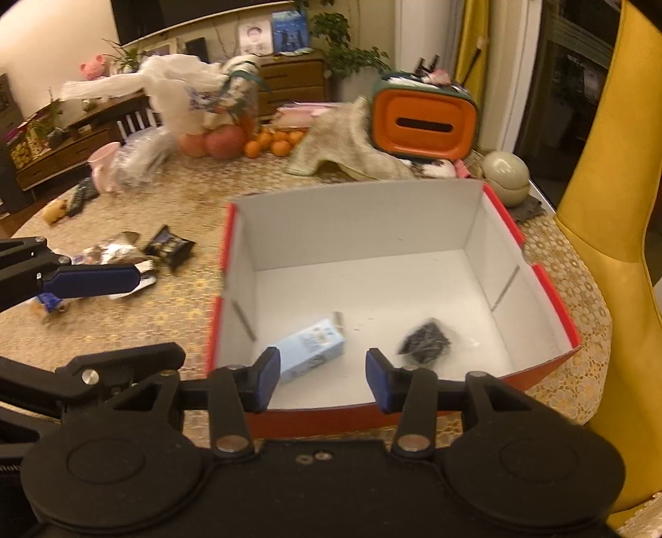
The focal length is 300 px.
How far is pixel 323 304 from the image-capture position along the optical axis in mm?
341

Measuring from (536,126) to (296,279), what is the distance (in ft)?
5.48

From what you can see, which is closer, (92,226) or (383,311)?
(383,311)

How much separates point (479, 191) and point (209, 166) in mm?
505

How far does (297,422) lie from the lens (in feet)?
0.64

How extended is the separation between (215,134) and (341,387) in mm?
521

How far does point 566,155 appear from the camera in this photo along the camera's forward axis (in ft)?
5.09

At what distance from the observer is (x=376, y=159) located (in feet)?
1.54

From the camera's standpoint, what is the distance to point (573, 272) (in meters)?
0.35

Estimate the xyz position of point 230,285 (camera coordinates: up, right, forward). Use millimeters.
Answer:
(-2, -77, 244)

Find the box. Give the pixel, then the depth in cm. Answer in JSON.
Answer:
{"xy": [554, 302], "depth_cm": 20.4}

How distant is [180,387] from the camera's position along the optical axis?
0.08 metres

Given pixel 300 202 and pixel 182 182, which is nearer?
pixel 300 202

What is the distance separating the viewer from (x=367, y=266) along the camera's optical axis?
0.37 metres

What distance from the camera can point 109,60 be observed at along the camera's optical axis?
127.4 cm

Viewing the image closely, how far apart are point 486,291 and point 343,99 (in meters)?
1.55

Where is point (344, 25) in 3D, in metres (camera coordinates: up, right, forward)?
(1.410, 0.109, 1.247)
